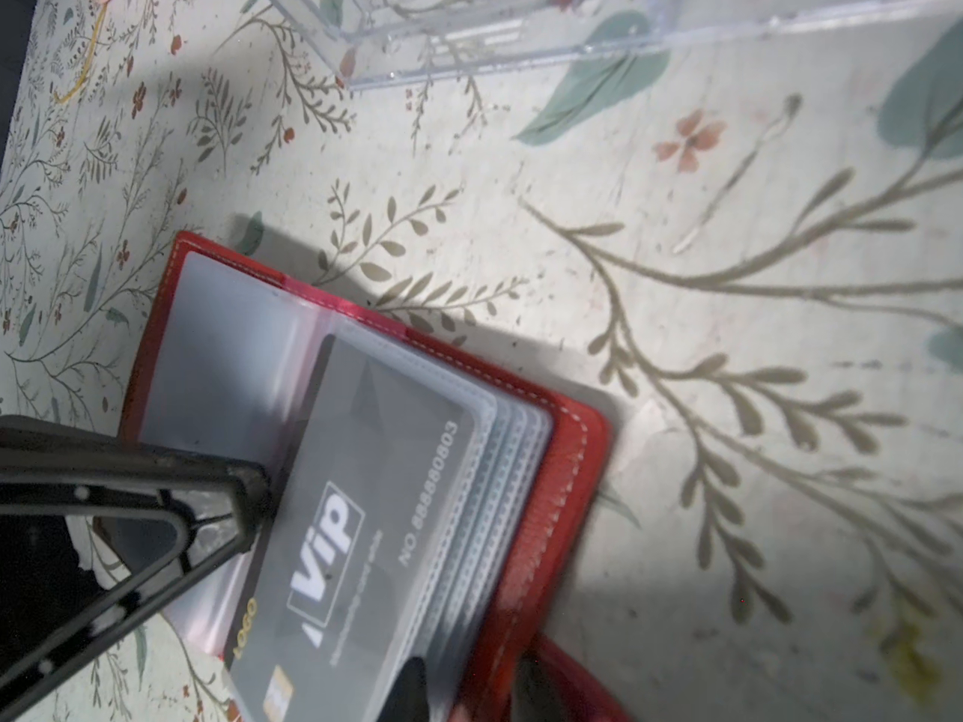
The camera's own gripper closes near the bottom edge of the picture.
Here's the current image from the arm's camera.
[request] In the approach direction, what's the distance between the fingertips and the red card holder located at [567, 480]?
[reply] 0.014 m
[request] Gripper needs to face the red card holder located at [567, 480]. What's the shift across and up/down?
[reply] 0.016 m to the right, 0.035 m up
